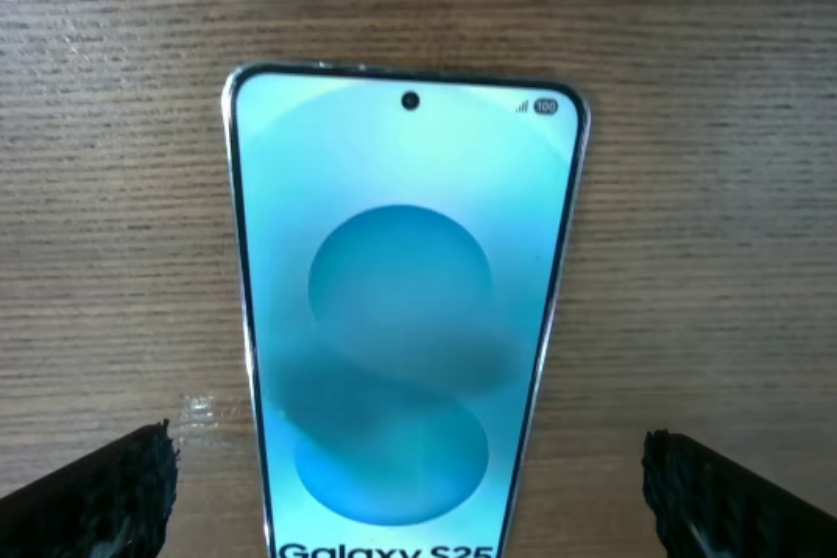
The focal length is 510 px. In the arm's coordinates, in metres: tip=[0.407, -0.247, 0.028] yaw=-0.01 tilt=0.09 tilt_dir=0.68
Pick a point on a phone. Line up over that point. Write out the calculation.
Phone: pixel (404, 169)
Spot straight below the gripper: (407, 363)
Offset right in the image ≈ -0.001 m
Offset up in the image ≈ 0.049 m
Image right, in the arm's axes = (cos(yaw), sin(yaw)) = (cos(-0.01), sin(-0.01)) = (1.000, -0.010)
Image up, in the arm's axes = (-sin(yaw), cos(yaw)) = (0.010, 1.000)
Move = offset right * image right + offset up * image up = -0.001 * (1.000, -0.010) + 0.049 * (0.010, 1.000) = (-0.001, 0.049) m
New position = tip + move = (0.407, -0.247) + (-0.001, 0.049) = (0.406, -0.198) m
Distance to move = sqrt((-0.001)^2 + 0.049^2) = 0.049 m
Lined up to begin with (within 0.02 m)? 0.049 >= 0.02, so no
